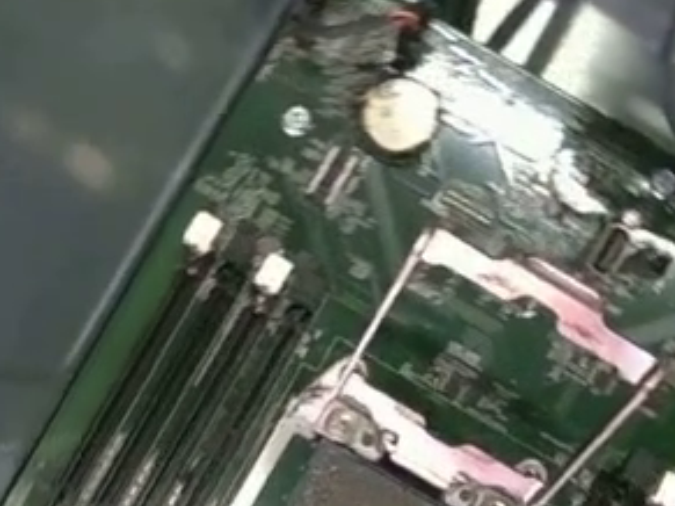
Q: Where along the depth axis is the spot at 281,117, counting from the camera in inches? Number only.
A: 10.1
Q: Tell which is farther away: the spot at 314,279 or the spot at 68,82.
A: spot at 314,279
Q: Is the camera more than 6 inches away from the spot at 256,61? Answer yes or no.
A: yes
